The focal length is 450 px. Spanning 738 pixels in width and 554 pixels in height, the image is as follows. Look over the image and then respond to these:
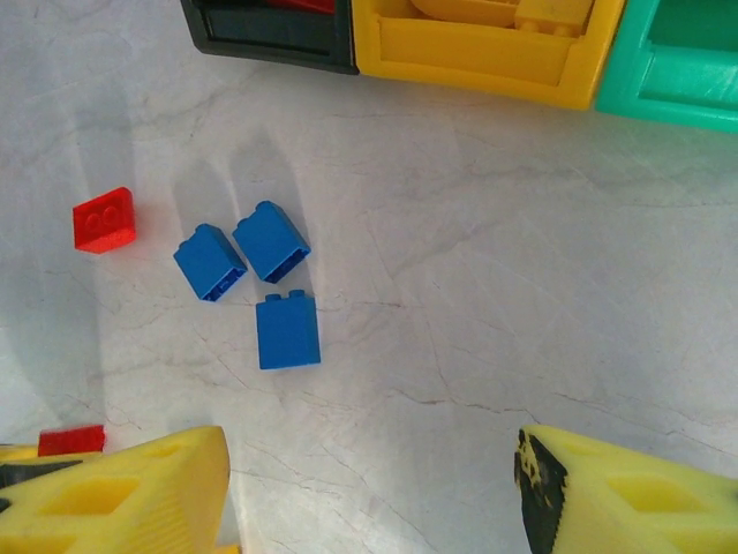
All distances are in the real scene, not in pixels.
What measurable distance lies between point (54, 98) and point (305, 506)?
384mm

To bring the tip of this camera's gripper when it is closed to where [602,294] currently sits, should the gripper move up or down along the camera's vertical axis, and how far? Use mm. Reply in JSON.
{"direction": "up", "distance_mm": 27}

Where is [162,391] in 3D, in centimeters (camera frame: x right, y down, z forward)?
(-13.3, 7.5, 29.7)

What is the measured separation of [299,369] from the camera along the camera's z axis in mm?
265

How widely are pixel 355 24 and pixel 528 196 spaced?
124 mm

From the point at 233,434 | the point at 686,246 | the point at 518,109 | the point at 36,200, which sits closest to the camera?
the point at 686,246

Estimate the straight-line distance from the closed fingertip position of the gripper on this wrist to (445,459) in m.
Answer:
0.153

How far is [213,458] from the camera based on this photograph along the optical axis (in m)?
0.087

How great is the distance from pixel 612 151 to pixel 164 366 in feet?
0.962

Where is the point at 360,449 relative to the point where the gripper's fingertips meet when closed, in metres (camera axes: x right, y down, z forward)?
(-0.003, 0.058, 0.153)

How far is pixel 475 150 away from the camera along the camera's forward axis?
247mm

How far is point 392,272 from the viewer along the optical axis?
25.4 centimetres

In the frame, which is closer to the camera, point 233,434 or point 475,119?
point 475,119

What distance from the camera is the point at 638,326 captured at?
208 millimetres

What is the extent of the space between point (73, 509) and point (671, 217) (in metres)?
0.244

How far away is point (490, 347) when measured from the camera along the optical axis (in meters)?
0.229

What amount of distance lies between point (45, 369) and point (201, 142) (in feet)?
0.681

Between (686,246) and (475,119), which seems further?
(475,119)

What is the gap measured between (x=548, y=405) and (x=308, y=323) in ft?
0.428

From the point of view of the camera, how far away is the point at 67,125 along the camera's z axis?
1.212ft

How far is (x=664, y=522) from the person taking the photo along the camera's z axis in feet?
0.188

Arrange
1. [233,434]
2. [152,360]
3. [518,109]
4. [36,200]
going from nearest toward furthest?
[518,109] → [233,434] → [152,360] → [36,200]

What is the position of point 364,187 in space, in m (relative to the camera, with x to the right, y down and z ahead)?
(0.001, -0.054, 0.267)

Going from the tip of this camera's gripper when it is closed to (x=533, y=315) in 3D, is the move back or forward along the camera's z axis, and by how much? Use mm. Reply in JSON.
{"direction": "forward", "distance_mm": 132}

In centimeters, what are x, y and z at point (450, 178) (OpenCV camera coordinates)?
(4.8, -5.5, 25.0)

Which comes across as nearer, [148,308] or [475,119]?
[475,119]

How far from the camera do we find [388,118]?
10.57 inches
